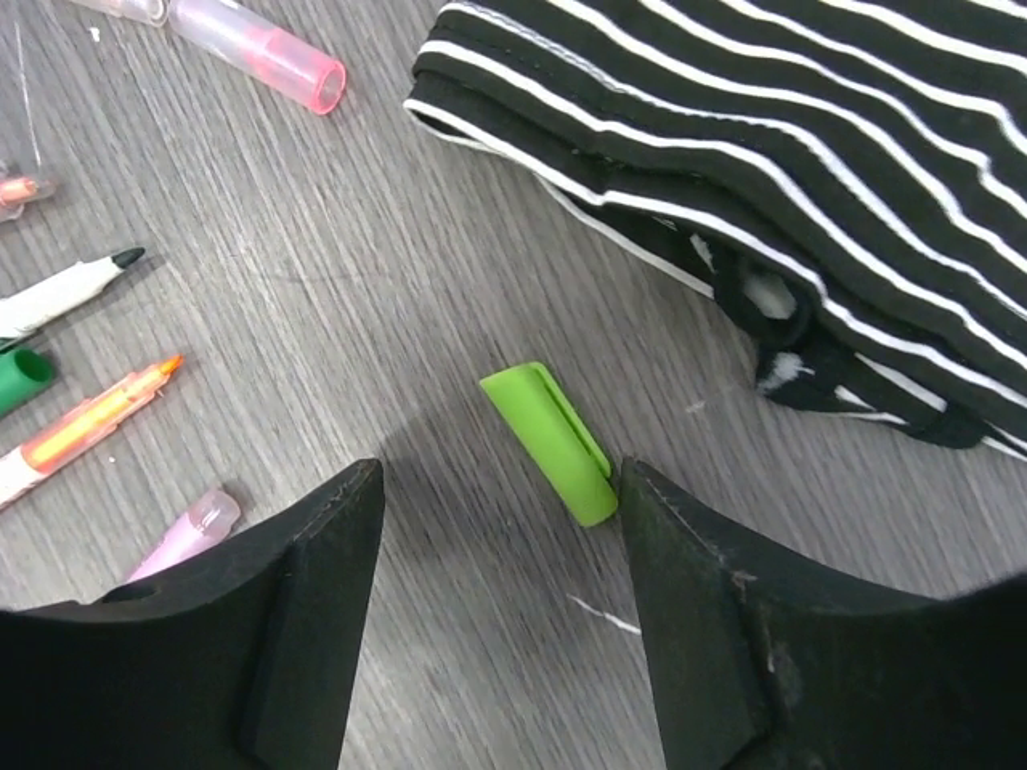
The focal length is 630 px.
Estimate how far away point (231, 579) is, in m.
0.077
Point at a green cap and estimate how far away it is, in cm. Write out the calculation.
Location: (26, 372)
Opposite edges: (27, 348), (27, 400)
Size in the image = 400 - 348 = 52 px
Actual size ≈ 1.3 cm
Distance = focal length * actual size / size in the image = 630 * 1.3 / 52 = 15.8 cm
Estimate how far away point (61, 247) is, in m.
0.155
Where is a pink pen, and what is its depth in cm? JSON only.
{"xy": [204, 525], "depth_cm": 14.9}
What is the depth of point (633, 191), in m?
0.123
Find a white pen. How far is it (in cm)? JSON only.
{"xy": [26, 312], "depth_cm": 14.9}
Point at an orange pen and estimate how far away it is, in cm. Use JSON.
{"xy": [29, 464], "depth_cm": 15.2}
